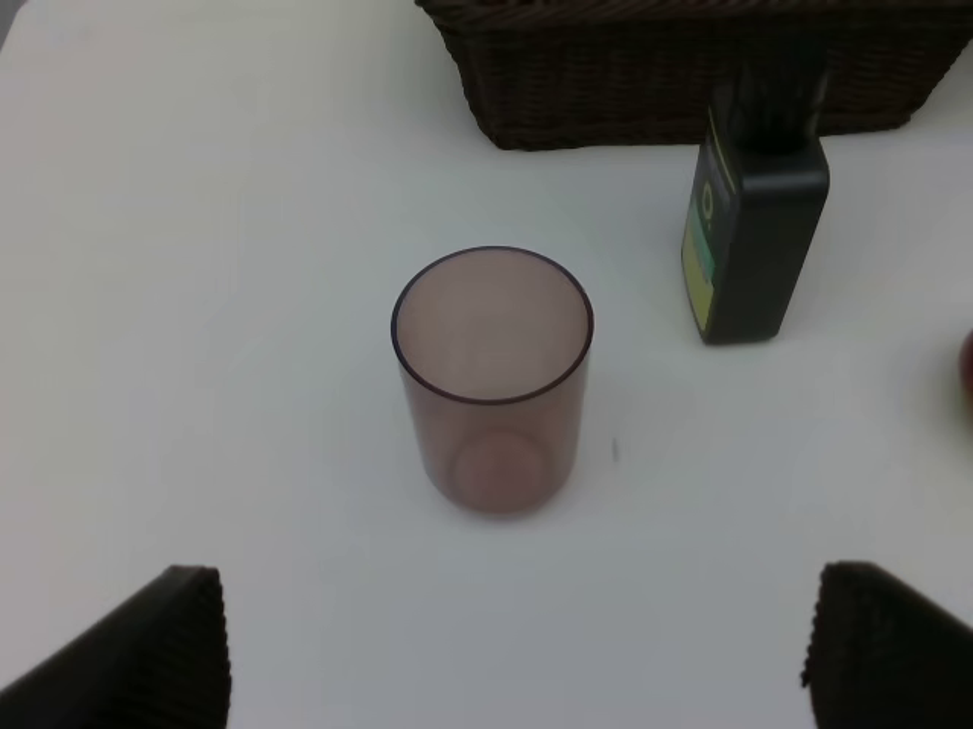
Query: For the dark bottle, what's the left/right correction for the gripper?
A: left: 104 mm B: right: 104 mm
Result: B: right: 104 mm
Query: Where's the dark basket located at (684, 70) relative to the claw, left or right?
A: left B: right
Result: B: right
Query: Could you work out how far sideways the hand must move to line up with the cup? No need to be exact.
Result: Left: 3 mm
